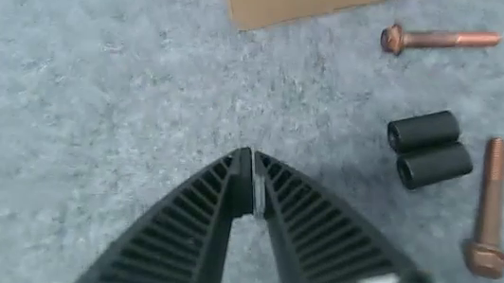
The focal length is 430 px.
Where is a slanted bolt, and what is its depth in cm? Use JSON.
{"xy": [489, 205], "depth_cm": 21.3}
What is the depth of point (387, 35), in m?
0.267
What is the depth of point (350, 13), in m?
0.298
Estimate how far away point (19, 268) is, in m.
0.209
